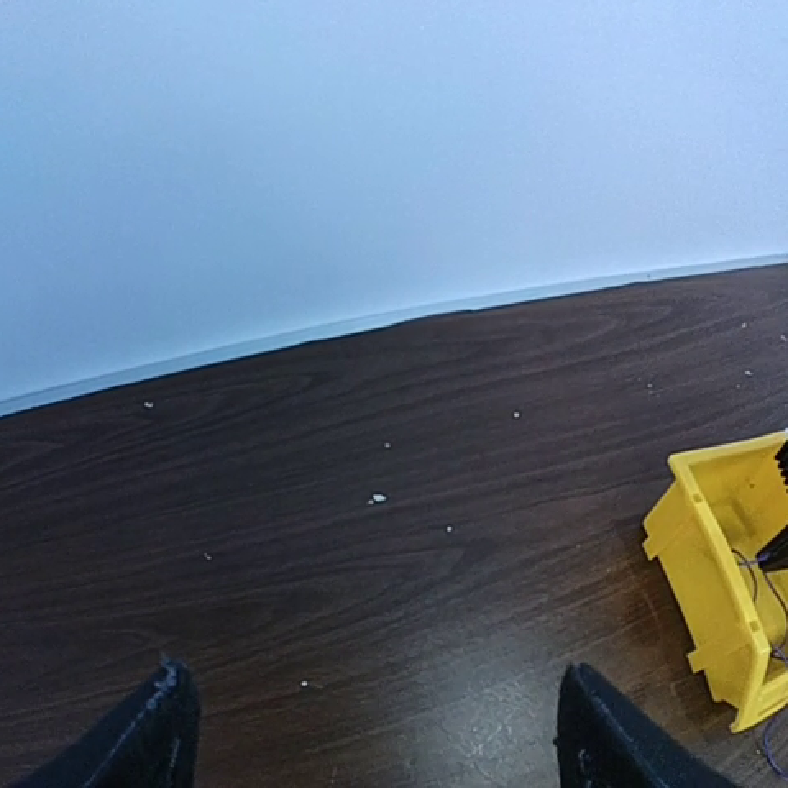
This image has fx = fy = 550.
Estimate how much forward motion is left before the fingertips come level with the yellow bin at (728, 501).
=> That'd be 257 millimetres.
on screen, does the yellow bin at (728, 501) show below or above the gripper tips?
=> In the 2D image, the yellow bin at (728, 501) is above the gripper tips.
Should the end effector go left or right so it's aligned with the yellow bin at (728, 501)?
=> From what I can see, right.
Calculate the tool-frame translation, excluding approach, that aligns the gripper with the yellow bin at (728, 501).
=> Move the gripper 286 millimetres right and 138 millimetres down.
